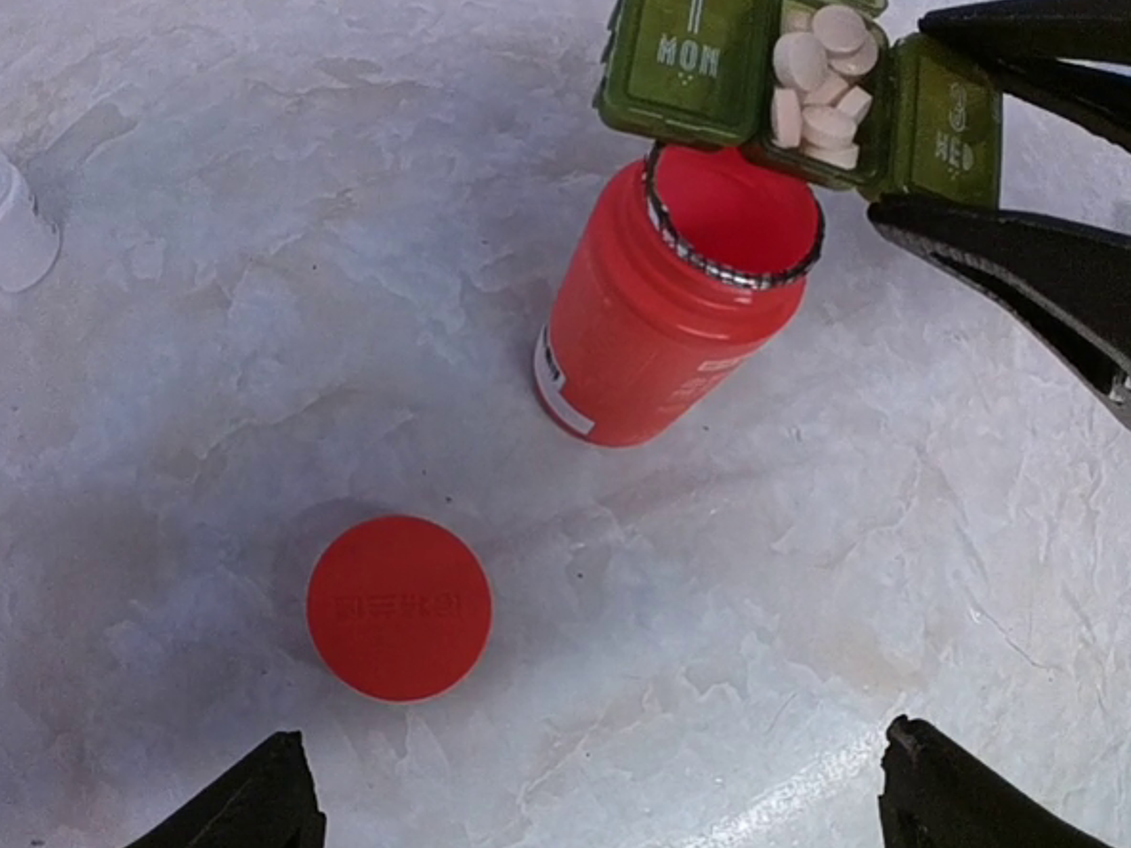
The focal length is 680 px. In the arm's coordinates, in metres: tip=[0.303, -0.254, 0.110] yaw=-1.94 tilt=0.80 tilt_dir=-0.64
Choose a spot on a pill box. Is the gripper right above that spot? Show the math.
Pill box: at (688, 79)
Spot straight below the gripper: (506, 712)
Error right in the image: about 0.012 m
Error up in the image: about 0.113 m
Image right, in the arm's axes = (cos(yaw), sin(yaw)) = (cos(-1.94), sin(-1.94)) = (-0.361, -0.933)
Image up, in the arm's axes = (-sin(yaw), cos(yaw)) = (0.933, -0.361)
Move = error right * image right + error up * image up = 0.012 * (-0.361, -0.933) + 0.113 * (0.933, -0.361) = (0.101, -0.052) m
Goal = tip + move = (0.303, -0.254) + (0.101, -0.052) = (0.404, -0.306) m
Distance to move = sqrt(0.101^2 + (-0.052)^2) = 0.114 m
Lined up (within 0.02 m)? 0.114 >= 0.02, so no
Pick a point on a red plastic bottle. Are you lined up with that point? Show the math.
Red plastic bottle: at (700, 245)
Spot straight below the gripper: (506, 712)
Error right in the image: about 0.023 m
Error up in the image: about 0.095 m
Image right, in the arm's axes = (cos(yaw), sin(yaw)) = (cos(-1.94), sin(-1.94)) = (-0.361, -0.933)
Image up, in the arm's axes = (-sin(yaw), cos(yaw)) = (0.933, -0.361)
Move = error right * image right + error up * image up = 0.023 * (-0.361, -0.933) + 0.095 * (0.933, -0.361) = (0.080, -0.056) m
Goal = tip + move = (0.303, -0.254) + (0.080, -0.056) = (0.383, -0.310) m
Distance to move = sqrt(0.080^2 + (-0.056)^2) = 0.098 m
Lined up (within 0.02 m)? 0.098 >= 0.02, so no
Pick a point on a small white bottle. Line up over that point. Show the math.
Small white bottle: at (18, 241)
Spot straight below the gripper: (506, 712)
Error right in the image: about -0.178 m
Error up in the image: about 0.137 m
Image right, in the arm's axes = (cos(yaw), sin(yaw)) = (cos(-1.94), sin(-1.94)) = (-0.361, -0.933)
Image up, in the arm's axes = (-sin(yaw), cos(yaw)) = (0.933, -0.361)
Move = error right * image right + error up * image up = -0.178 * (-0.361, -0.933) + 0.137 * (0.933, -0.361) = (0.192, 0.117) m
Goal = tip + move = (0.303, -0.254) + (0.192, 0.117) = (0.495, -0.137) m
Distance to move = sqrt(0.192^2 + 0.117^2) = 0.225 m
Lined up to begin with (within 0.02 m)? 0.225 >= 0.02, so no
